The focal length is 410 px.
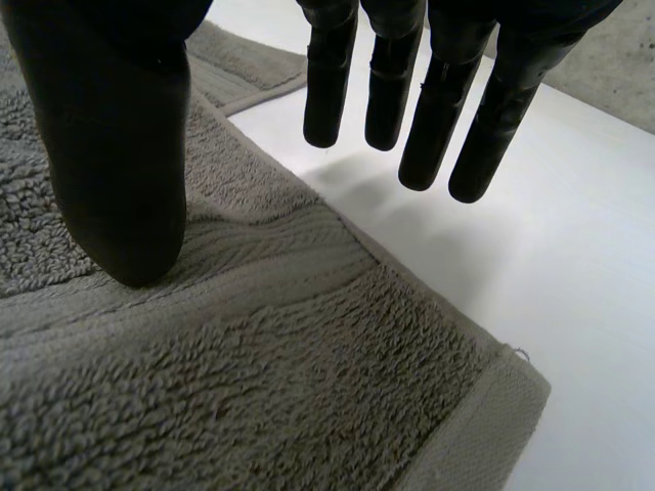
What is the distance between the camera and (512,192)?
25.0 cm

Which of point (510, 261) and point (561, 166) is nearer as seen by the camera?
point (510, 261)

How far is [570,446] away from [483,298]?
0.203 feet

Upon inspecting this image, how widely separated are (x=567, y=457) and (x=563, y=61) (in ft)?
1.763

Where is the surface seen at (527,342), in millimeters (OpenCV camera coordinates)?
(78, 38, 154)

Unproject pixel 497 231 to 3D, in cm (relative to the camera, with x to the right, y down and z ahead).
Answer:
(9.1, -0.5, 21.1)

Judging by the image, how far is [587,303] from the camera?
181 millimetres

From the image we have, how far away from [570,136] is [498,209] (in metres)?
0.218

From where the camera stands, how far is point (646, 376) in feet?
0.502

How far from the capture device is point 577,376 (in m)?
0.145

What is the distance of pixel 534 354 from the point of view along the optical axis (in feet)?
0.492

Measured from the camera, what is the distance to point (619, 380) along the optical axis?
14.9 centimetres

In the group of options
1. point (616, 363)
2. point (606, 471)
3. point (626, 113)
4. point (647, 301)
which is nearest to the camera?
point (606, 471)

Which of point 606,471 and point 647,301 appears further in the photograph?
point 647,301

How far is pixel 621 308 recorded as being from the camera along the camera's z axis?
0.602 ft

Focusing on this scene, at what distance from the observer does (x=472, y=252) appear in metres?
0.192

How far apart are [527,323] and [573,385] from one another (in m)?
0.028

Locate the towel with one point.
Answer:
[257,380]
